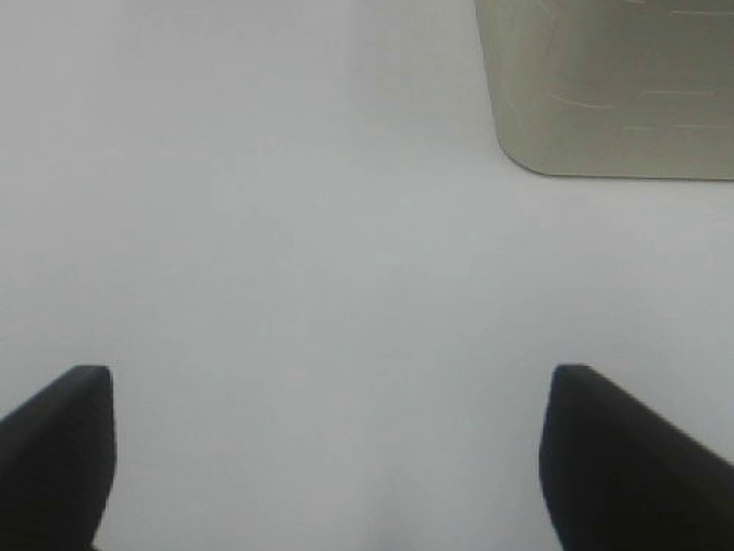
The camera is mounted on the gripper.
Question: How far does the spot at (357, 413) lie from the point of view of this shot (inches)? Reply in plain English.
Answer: The estimated depth of the spot at (357, 413) from the camera is 13.9 inches.

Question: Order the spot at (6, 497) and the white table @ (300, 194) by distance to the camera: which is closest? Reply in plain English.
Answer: Weighing the spot at (6, 497) against the white table @ (300, 194) for camera distance, the nearer is the spot at (6, 497).

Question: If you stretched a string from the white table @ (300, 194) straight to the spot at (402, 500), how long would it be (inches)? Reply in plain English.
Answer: The estimated distance from the spot at (402, 500) to the white table @ (300, 194) is 6.8 inches.

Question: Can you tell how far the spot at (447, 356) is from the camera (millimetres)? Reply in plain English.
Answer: The spot at (447, 356) sits 371 millimetres from the camera.

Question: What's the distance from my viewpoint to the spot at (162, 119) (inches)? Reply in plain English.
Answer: From the lens, the spot at (162, 119) is about 17.1 inches away.

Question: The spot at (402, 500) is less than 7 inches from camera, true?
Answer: No

